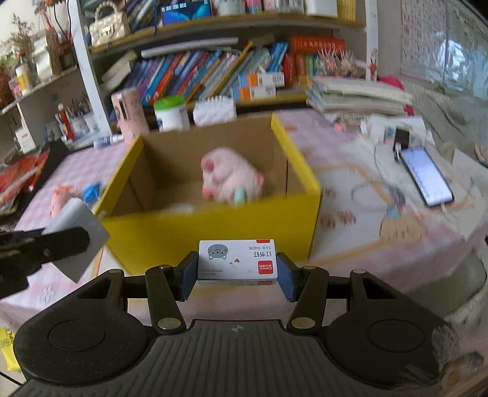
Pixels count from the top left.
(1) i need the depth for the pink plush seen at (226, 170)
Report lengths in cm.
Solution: 34 cm
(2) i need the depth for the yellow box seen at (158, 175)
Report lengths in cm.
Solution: 41 cm
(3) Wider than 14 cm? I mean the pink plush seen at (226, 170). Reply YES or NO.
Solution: NO
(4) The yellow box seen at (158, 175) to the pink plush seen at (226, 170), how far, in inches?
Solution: 6 in
